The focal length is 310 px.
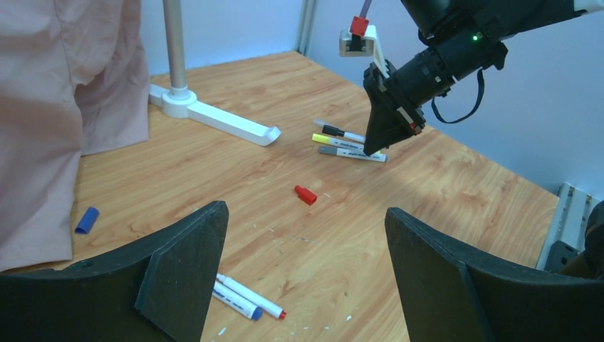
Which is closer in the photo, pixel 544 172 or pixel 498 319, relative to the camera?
pixel 498 319

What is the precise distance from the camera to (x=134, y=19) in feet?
1.478

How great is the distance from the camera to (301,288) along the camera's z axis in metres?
0.329

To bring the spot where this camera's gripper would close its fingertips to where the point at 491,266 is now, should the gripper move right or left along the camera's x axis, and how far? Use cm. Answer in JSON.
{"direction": "right", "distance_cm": 4.6}

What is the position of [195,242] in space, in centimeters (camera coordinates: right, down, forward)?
(-3.9, 2.4, 10.8)

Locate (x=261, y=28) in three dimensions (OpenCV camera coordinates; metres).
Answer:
(-0.116, -0.368, 0.775)

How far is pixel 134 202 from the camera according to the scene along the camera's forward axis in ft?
1.217

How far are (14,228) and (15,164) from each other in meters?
0.069

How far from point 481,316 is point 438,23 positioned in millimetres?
359

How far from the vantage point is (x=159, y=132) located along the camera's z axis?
0.479 meters

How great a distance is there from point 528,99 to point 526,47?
0.321 feet

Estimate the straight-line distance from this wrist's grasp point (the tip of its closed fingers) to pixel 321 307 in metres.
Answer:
0.207

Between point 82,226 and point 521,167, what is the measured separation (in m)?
0.770

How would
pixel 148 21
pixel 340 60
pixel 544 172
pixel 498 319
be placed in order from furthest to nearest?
pixel 340 60 → pixel 544 172 → pixel 148 21 → pixel 498 319

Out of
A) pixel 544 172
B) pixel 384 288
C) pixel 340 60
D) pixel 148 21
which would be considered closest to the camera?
pixel 384 288

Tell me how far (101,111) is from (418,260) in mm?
526

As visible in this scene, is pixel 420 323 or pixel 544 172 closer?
pixel 420 323

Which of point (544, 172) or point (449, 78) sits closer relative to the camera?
point (449, 78)

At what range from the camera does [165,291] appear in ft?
0.284

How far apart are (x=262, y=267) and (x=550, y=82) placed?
0.611 meters

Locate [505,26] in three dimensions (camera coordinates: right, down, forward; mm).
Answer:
(196, -146, 302)

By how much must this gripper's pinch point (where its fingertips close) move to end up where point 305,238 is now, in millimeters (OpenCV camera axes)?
(-1, 61, 232)

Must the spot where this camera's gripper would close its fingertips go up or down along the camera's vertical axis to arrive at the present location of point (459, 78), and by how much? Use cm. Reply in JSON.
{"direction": "up", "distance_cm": 13.2}

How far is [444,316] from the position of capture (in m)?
0.085

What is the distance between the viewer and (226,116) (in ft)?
1.679

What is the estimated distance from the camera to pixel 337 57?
855mm

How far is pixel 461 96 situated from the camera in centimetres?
67.1
